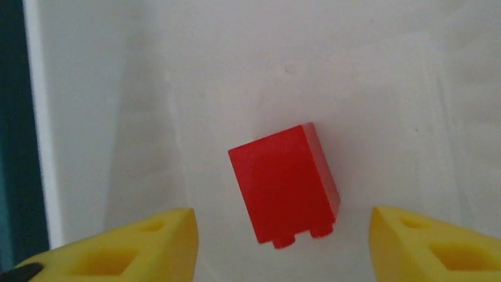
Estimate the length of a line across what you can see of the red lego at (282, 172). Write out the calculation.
Physical size: about 3.8 cm
Endpoints: (270, 136), (303, 232)
Apparent size = sqrt((303 - 270)^2 + (232 - 136)^2) = 102 px
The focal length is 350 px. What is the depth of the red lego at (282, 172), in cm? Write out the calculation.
Distance = focal length * physical size / apparent size = 350 * 3.8 / 102 = 13.0 cm
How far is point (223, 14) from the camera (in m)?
0.174
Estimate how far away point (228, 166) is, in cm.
17.1
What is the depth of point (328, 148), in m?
0.159
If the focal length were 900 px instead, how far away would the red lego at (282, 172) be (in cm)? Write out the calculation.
Distance = focal length * physical size / apparent size = 900 * 3.8 / 102 = 33.5 cm
